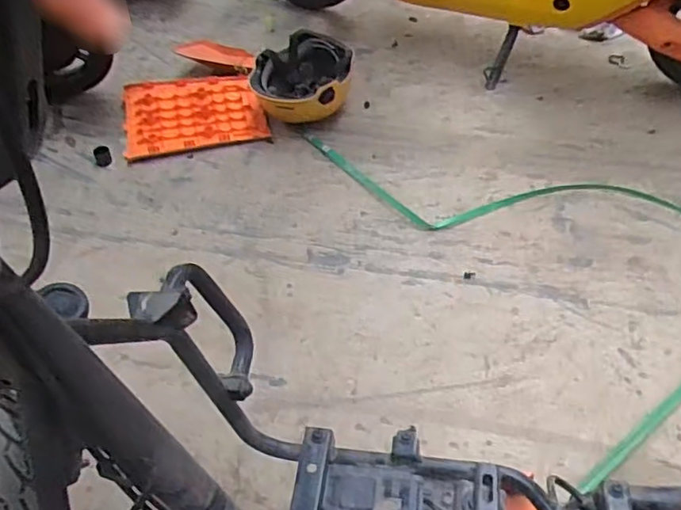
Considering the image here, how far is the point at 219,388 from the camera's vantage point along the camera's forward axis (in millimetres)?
601

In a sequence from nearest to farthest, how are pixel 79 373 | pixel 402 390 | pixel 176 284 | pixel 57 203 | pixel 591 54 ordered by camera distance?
pixel 79 373 → pixel 176 284 → pixel 402 390 → pixel 57 203 → pixel 591 54

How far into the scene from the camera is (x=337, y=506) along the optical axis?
617 mm

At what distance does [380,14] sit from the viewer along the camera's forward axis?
6.105ft

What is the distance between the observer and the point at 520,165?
4.630ft

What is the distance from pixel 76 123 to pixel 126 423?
125.6cm

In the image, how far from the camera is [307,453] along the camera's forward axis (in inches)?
25.09

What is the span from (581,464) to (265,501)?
18.30 inches

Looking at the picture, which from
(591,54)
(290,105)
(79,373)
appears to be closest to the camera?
(79,373)

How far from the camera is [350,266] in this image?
1.176m

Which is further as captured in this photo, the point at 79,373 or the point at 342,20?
the point at 342,20

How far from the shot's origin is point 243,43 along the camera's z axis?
168.1cm

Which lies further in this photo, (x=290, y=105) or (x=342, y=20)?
(x=342, y=20)

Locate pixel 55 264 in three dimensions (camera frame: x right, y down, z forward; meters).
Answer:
(-0.549, 0.019, 1.179)

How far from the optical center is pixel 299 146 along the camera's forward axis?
4.619 ft

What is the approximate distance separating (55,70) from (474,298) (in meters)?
1.109

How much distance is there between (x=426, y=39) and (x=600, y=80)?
1.600 ft

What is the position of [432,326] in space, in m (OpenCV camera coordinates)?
(0.163, 0.127, 1.087)

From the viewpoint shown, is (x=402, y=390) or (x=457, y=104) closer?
(x=402, y=390)

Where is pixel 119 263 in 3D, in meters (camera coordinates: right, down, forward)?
(-0.420, 0.016, 1.166)

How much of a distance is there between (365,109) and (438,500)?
1086 millimetres

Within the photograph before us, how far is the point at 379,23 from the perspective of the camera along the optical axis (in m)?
1.813

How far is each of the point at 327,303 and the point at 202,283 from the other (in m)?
0.539
